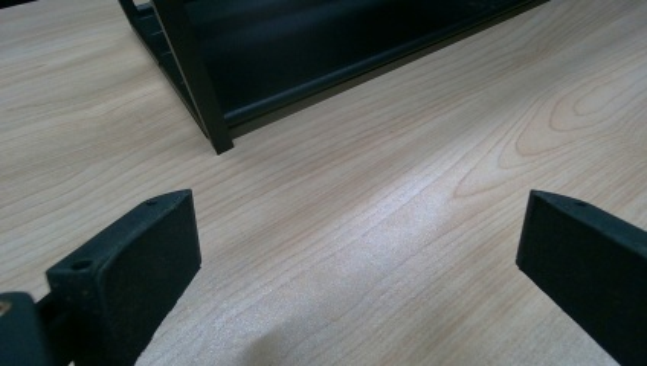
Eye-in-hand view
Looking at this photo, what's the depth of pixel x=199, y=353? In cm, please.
Around 14.6 cm

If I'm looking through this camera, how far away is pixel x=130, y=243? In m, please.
Around 0.067 m

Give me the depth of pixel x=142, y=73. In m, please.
Around 0.303 m

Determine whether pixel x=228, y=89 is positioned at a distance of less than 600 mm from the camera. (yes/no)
Yes

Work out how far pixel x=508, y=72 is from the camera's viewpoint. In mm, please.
Around 278 mm

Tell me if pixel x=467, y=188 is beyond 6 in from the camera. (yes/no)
Yes

